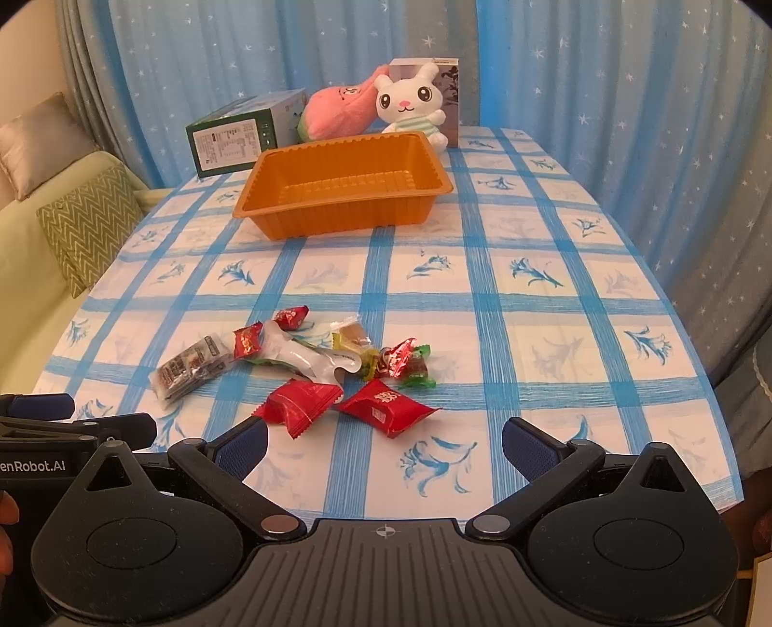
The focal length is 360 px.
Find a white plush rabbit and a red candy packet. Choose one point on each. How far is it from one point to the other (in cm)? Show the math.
White plush rabbit: pixel (408, 103), depth ≈ 53.8 cm
Red candy packet: pixel (376, 403), depth ≈ 25.5 cm
Offset in the image plane ≈ 45.6 cm
Depth offset = 53.8 - 25.5 = 28.3 cm
Straight-line distance = √(offset in the image plane² + depth offset²) = √(45.6² + 28.3²) = 53.7 cm
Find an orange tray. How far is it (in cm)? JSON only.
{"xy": [363, 181], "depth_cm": 54.6}
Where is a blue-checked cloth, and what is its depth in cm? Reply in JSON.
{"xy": [545, 320], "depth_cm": 33.3}
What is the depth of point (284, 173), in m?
0.543
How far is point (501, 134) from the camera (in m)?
0.725
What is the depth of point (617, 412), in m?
0.256
